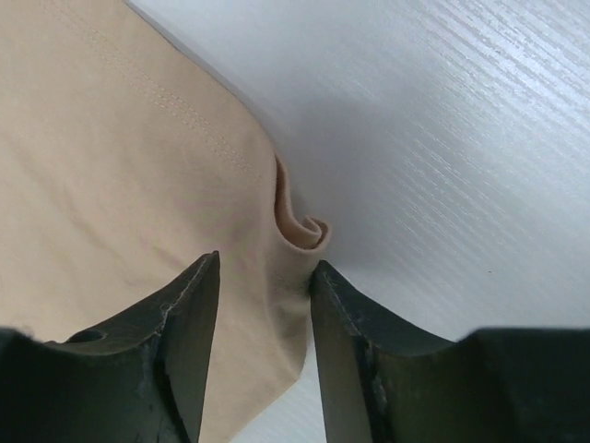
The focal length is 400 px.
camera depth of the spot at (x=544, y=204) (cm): 13.1
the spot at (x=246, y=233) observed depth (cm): 15.9
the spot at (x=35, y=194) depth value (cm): 18.3
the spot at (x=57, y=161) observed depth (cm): 17.4
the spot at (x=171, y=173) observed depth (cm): 16.1
